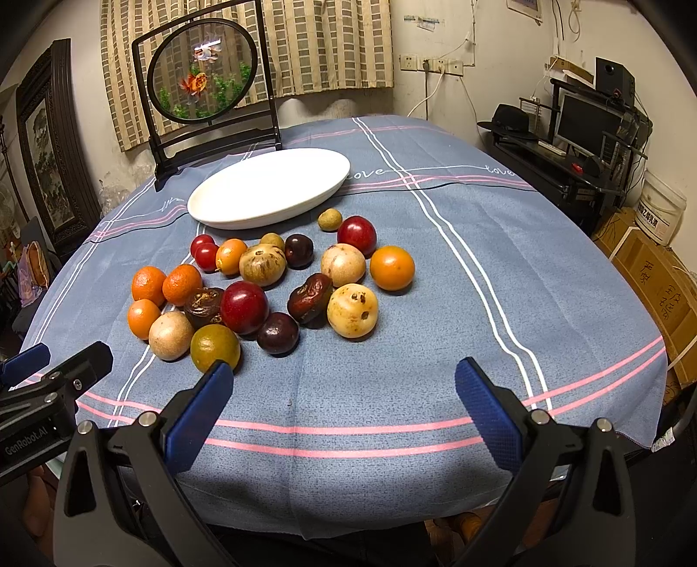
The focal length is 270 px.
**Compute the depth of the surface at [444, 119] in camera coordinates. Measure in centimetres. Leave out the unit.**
112.8

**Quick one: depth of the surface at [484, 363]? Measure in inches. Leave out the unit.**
6.4

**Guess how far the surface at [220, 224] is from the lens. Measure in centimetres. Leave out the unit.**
29.3

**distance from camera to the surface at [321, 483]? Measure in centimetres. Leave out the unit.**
11.3

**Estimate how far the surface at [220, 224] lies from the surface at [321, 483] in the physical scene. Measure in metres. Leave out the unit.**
0.288

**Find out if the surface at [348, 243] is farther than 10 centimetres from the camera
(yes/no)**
yes

